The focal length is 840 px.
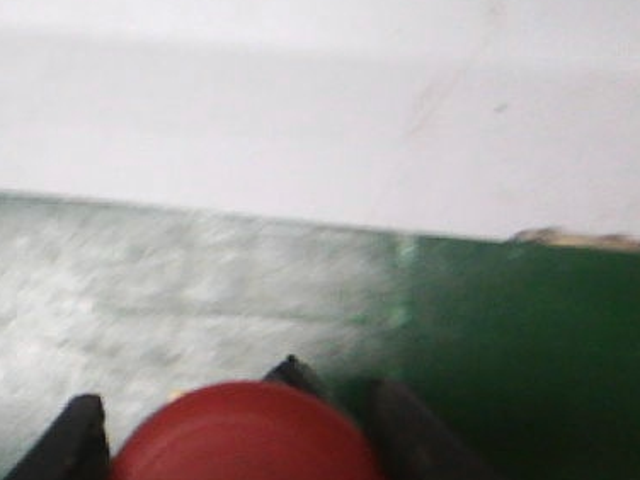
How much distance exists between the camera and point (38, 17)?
0.984ft

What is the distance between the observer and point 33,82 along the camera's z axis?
0.29 m

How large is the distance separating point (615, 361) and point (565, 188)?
90mm

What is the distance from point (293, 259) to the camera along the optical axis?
0.21 m

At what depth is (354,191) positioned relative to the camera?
28.0 centimetres

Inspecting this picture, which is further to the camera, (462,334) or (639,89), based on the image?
(639,89)

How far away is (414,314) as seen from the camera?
20.3 cm

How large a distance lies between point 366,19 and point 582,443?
0.529 ft

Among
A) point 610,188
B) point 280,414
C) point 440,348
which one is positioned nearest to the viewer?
point 280,414

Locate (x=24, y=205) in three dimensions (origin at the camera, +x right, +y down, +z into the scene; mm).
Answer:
(-77, -9, 212)

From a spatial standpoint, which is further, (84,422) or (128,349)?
(128,349)

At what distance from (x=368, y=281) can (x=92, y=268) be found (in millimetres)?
69

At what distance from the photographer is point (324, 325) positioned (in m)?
0.20

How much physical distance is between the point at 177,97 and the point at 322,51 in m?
0.05

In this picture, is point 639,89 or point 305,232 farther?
point 639,89

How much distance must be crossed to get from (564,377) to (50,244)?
0.421 ft

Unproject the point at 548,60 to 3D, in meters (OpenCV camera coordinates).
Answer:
(0.075, -0.060, 0.288)

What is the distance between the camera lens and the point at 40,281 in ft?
0.68

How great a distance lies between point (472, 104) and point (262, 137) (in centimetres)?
7.0

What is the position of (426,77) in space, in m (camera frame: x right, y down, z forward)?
(0.036, -0.055, 0.289)

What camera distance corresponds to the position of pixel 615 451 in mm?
197

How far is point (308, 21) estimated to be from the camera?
295mm

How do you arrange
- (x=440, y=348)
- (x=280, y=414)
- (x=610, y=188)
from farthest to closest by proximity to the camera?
(x=610, y=188)
(x=440, y=348)
(x=280, y=414)
